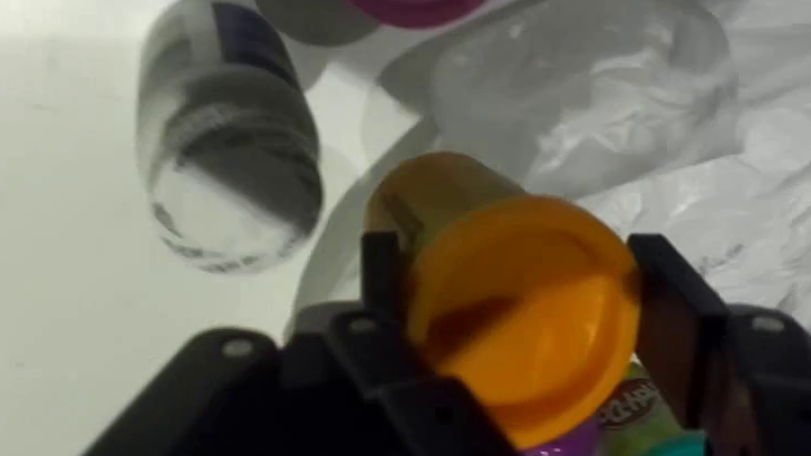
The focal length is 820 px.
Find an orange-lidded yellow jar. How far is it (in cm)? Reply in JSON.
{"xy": [524, 275], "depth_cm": 15.3}
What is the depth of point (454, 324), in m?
0.15
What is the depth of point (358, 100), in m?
0.28
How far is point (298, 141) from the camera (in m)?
0.19
